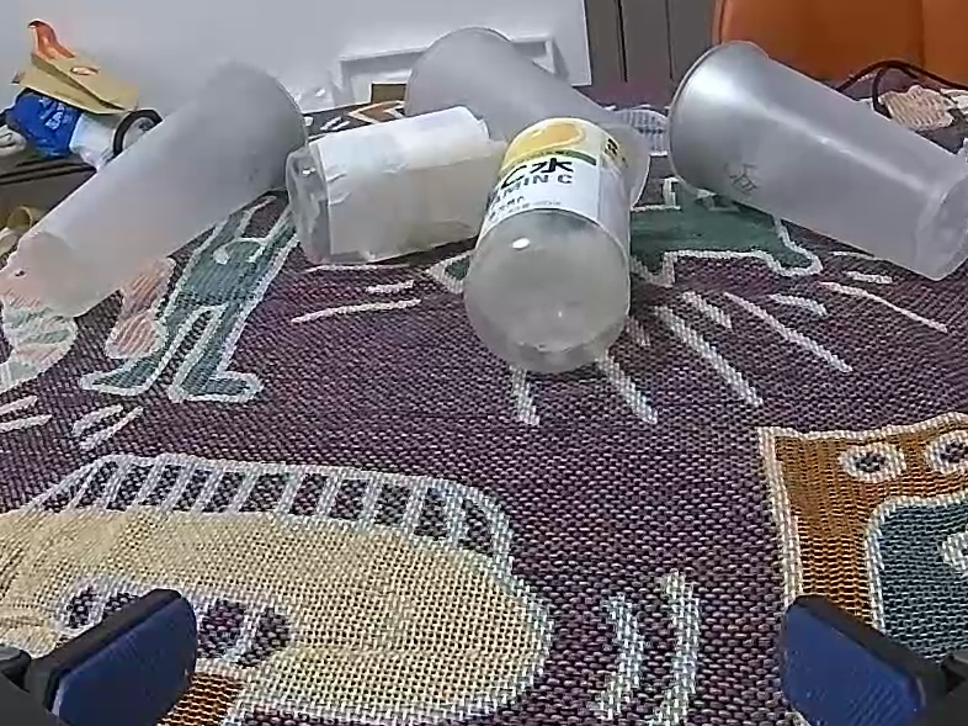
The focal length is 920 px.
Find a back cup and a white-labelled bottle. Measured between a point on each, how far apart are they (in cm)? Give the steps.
Back cup: at (492, 69), depth: about 50.1 cm
White-labelled bottle: at (384, 201), depth: about 42.4 cm
Offset across the image: about 10.6 cm
Depth offset = 50.1 - 42.4 = 7.7 cm
Distance = sqrt(offset across the image^2 + depth offset^2) = sqrt(10.6^2 + 7.7^2) = 13.1 cm
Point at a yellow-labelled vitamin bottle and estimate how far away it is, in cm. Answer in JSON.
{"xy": [553, 237], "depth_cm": 32.8}
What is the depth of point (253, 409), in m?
0.356
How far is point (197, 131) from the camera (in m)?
0.496
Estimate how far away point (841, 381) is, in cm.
31.6
